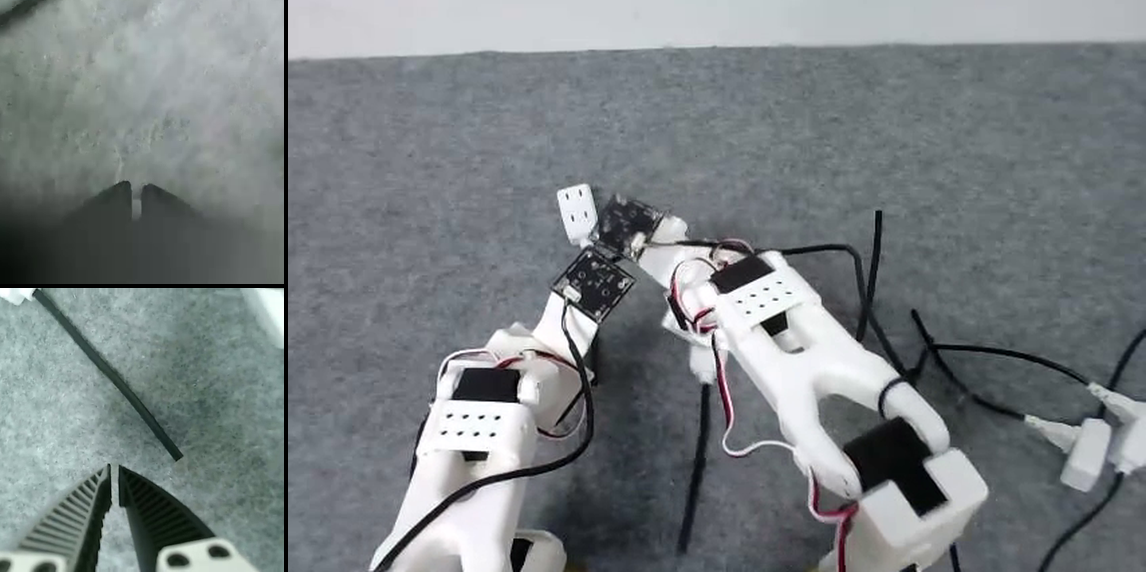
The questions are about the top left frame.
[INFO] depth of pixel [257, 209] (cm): 16.4
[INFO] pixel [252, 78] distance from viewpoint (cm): 15.4
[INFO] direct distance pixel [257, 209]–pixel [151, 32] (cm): 9.1
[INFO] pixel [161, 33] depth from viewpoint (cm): 14.3
